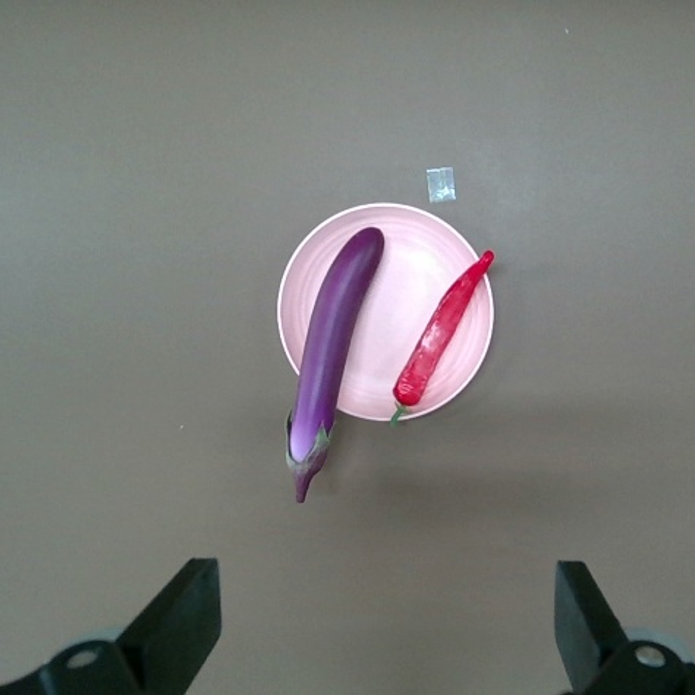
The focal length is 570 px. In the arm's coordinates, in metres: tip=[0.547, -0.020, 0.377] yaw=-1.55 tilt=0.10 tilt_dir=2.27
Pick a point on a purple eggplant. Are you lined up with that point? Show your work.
Purple eggplant: pixel (343, 289)
Spot straight below the gripper: (443, 367)
Error right in the image ≈ -0.083 m
Error up in the image ≈ 0.073 m
Image right, in the arm's axes = (cos(yaw), sin(yaw)) = (cos(-1.55), sin(-1.55)) = (0.021, -1.000)
Image up, in the arm's axes = (-sin(yaw), cos(yaw)) = (1.000, 0.021)
Move = error right * image right + error up * image up = -0.083 * (0.021, -1.000) + 0.073 * (1.000, 0.021) = (0.071, 0.085) m
New position = tip + move = (0.547, -0.020) + (0.071, 0.085) = (0.618, 0.065) m
Length of the move = sqrt(0.071^2 + 0.085^2) = 0.111 m
Lined up (within 0.02 m)? 0.111 >= 0.02, so no
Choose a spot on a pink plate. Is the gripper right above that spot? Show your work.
Pink plate: pixel (425, 257)
Spot straight below the gripper: (443, 367)
Error right in the image ≈ -0.015 m
Error up in the image ≈ 0.099 m
Image right, in the arm's axes = (cos(yaw), sin(yaw)) = (cos(-1.55), sin(-1.55)) = (0.021, -1.000)
Image up, in the arm's axes = (-sin(yaw), cos(yaw)) = (1.000, 0.021)
Move = error right * image right + error up * image up = -0.015 * (0.021, -1.000) + 0.099 * (1.000, 0.021) = (0.099, 0.017) m
New position = tip + move = (0.547, -0.020) + (0.099, 0.017) = (0.646, -0.003) m
Length of the move = sqrt(0.099^2 + 0.017^2) = 0.100 m
Lined up (within 0.02 m)? 0.100 >= 0.02, so no
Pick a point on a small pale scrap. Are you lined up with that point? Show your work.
Small pale scrap: pixel (442, 189)
Spot straight below the gripper: (443, 367)
Error right in the image ≈ 0.000 m
Error up in the image ≈ 0.160 m
Image right, in the arm's axes = (cos(yaw), sin(yaw)) = (cos(-1.55), sin(-1.55)) = (0.021, -1.000)
Image up, in the arm's axes = (-sin(yaw), cos(yaw)) = (1.000, 0.021)
Move = error right * image right + error up * image up = 0.000 * (0.021, -1.000) + 0.160 * (1.000, 0.021) = (0.160, 0.003) m
New position = tip + move = (0.547, -0.020) + (0.160, 0.003) = (0.707, -0.017) m
Length of the move = sqrt(0.160^2 + 0.003^2) = 0.160 m
Lined up (within 0.02 m)? 0.160 >= 0.02, so no
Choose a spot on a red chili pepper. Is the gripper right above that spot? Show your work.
Red chili pepper: pixel (442, 326)
Spot straight below the gripper: (443, 367)
Error right in the image ≈ 0.000 m
Error up in the image ≈ 0.039 m
Image right, in the arm's axes = (cos(yaw), sin(yaw)) = (cos(-1.55), sin(-1.55)) = (0.021, -1.000)
Image up, in the arm's axes = (-sin(yaw), cos(yaw)) = (1.000, 0.021)
Move = error right * image right + error up * image up = 0.000 * (0.021, -1.000) + 0.039 * (1.000, 0.021) = (0.039, 0.001) m
New position = tip + move = (0.547, -0.020) + (0.039, 0.001) = (0.586, -0.019) m
Length of the move = sqrt(0.039^2 + 0.001^2) = 0.039 m
Lined up (within 0.02 m)? 0.039 >= 0.02, so no
